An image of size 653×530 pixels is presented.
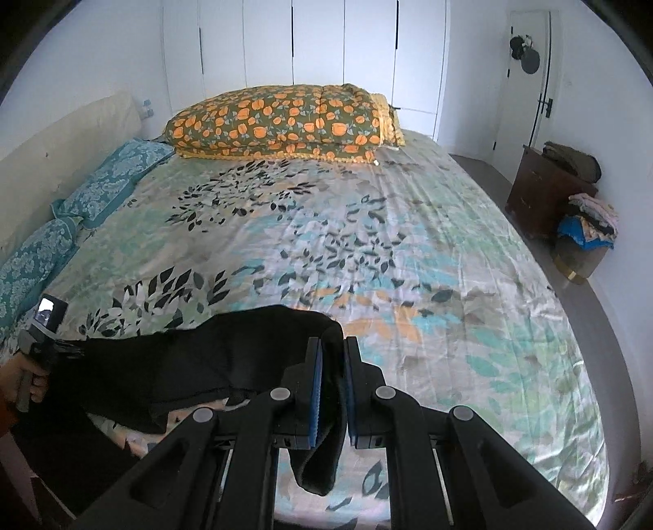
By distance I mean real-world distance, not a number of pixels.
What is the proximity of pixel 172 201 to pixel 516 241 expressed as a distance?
3.516 feet

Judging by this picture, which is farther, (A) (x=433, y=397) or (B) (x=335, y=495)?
(A) (x=433, y=397)

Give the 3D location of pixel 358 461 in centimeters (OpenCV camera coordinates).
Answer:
(3.3, 21.9, 24.3)

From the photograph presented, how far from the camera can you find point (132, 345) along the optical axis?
0.337 m

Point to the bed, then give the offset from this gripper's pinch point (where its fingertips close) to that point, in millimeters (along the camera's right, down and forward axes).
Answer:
(408, 245), offset (164, -109, 382)

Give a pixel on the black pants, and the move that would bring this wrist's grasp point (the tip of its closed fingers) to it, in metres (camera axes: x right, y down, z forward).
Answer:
(184, 363), offset (-0.219, 0.088, 0.184)

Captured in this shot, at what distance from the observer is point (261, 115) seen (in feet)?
2.420

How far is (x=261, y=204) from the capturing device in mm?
639

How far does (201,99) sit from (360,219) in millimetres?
2110

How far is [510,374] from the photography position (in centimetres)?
30.1

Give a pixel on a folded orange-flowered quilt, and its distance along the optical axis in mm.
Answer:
(286, 118), 738 mm

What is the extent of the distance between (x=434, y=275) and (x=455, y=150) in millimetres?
2595

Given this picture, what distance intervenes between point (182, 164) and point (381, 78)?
1.615 metres

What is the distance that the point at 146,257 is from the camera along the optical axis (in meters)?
0.512

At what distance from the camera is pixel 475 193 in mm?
699

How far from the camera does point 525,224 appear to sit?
1328 millimetres

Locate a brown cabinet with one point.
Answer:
[543,192]

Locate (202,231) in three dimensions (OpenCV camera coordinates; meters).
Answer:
(-0.325, -0.122, 0.569)

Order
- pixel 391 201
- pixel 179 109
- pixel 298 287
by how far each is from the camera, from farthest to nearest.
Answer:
pixel 179 109
pixel 391 201
pixel 298 287

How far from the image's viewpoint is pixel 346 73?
147.1 cm
